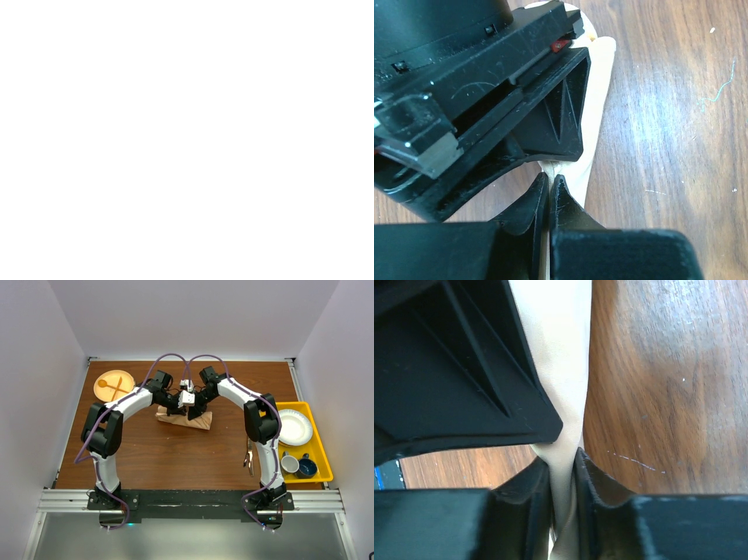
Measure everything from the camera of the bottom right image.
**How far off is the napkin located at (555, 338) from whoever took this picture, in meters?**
0.137 m

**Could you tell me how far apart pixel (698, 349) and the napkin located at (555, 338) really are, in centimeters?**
9.1 cm

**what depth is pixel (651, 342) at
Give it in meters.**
0.158 m

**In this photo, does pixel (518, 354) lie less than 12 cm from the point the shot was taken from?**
yes

